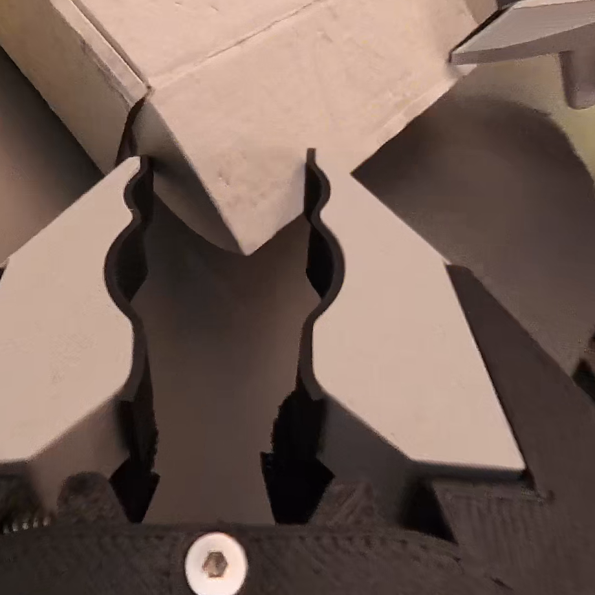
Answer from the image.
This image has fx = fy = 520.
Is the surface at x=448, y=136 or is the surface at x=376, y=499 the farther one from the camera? I'd go with the surface at x=448, y=136.
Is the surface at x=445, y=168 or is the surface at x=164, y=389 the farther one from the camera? I'd go with the surface at x=445, y=168.
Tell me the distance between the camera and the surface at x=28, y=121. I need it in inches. The camera is 6.4 inches from the surface at x=28, y=121.
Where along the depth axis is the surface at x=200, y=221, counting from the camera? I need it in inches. Roughly 5.7 inches.
